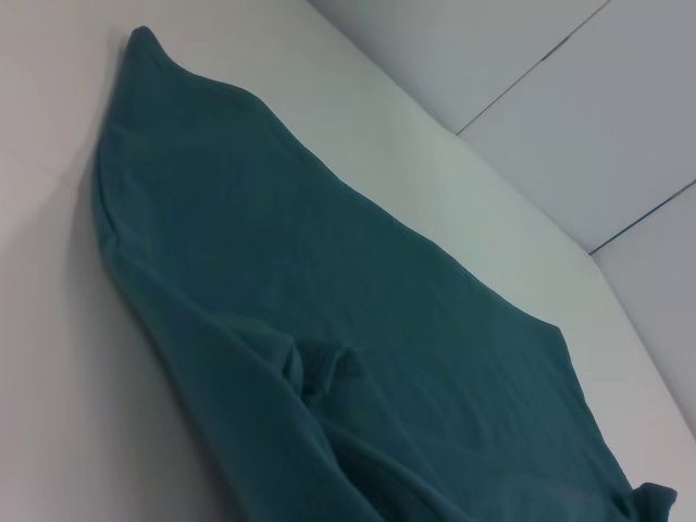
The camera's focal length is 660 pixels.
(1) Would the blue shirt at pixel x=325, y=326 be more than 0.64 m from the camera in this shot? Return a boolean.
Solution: False
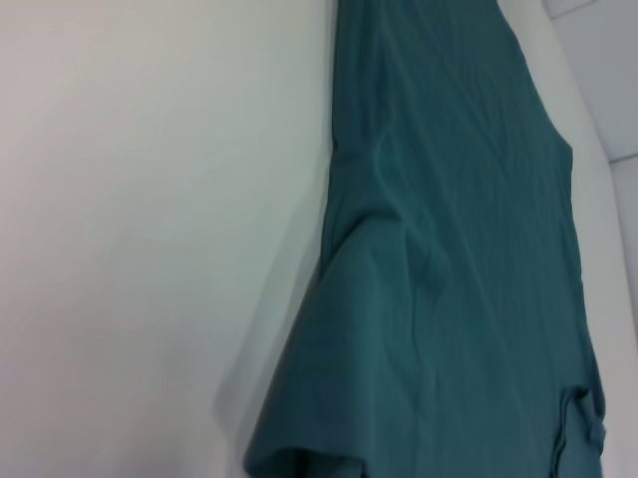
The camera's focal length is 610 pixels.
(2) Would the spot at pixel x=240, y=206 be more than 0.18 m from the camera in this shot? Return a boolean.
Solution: True
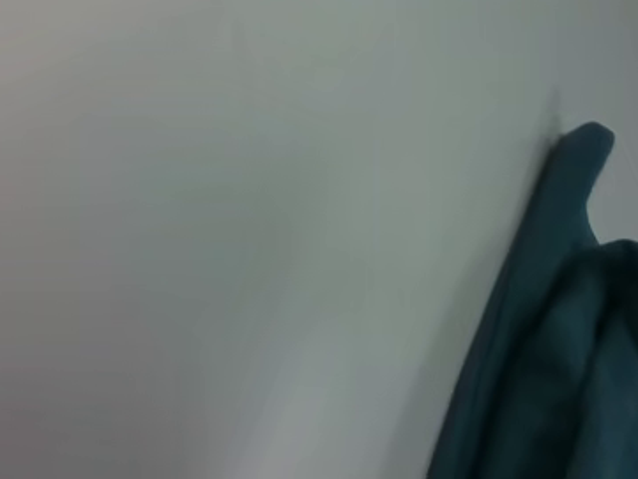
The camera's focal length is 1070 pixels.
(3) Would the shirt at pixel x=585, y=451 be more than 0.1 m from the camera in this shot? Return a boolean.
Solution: True
